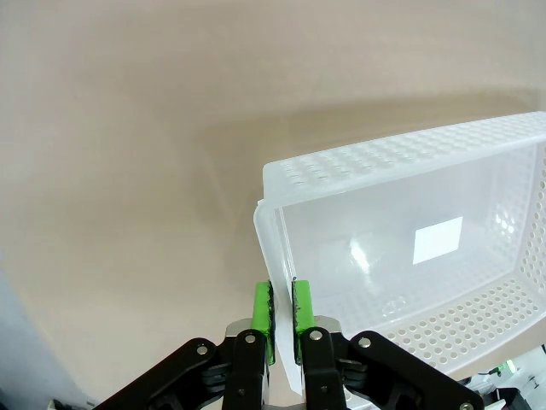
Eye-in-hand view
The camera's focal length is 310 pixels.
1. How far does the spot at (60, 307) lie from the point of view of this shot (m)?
Maybe 0.270 m.
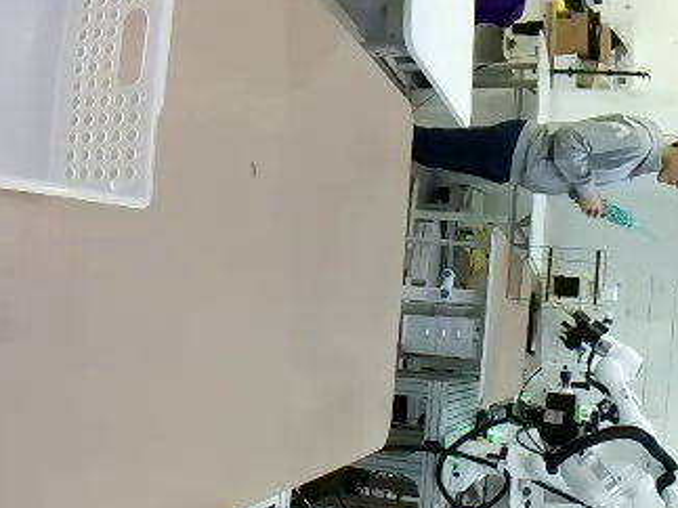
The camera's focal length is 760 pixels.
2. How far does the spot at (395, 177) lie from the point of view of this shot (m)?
Maybe 1.212 m.
